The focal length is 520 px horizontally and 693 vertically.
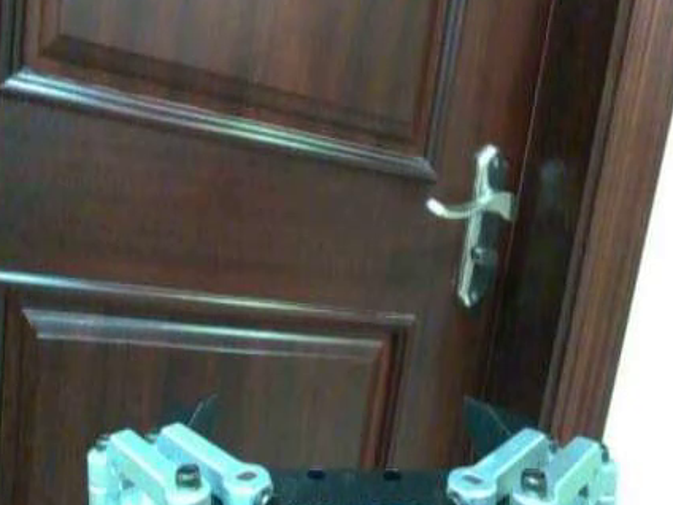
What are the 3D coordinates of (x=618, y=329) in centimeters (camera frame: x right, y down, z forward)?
(31.4, 6.4, 59.1)

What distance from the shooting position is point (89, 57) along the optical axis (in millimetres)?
480

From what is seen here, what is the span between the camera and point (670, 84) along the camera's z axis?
0.560 metres

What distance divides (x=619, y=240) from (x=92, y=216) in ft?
1.813

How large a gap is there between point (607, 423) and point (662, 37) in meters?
0.340

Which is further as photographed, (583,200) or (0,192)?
(583,200)

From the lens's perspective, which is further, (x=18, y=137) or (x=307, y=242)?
(x=307, y=242)

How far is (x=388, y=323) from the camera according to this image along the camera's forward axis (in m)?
0.633

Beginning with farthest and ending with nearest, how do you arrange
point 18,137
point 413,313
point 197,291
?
point 413,313 > point 197,291 > point 18,137

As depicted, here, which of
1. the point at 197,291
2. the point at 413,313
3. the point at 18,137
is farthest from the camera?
the point at 413,313

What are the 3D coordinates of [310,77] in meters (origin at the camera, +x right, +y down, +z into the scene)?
(-0.028, -0.141, 0.552)

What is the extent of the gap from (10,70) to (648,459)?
800 mm

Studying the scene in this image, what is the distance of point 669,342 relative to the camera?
0.657 m

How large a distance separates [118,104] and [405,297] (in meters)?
0.359

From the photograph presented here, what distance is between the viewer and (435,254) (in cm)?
63.9

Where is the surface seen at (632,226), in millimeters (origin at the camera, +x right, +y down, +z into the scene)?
(321, -22, 574)

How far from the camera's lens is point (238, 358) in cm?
57.7

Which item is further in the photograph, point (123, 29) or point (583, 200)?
point (583, 200)

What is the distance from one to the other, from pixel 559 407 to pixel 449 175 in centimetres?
23.3

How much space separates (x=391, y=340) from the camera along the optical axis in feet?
2.097

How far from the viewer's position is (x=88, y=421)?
535 mm

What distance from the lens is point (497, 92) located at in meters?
0.630

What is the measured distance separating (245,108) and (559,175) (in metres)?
0.361
